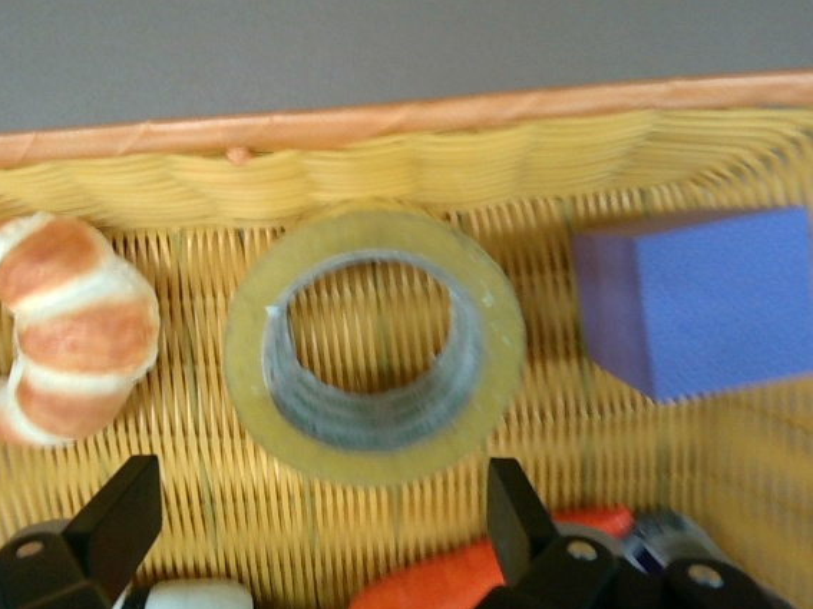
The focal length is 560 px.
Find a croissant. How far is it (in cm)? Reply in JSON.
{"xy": [60, 328], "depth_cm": 21.4}
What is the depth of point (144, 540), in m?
0.14
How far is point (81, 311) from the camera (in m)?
0.21
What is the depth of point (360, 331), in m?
0.26
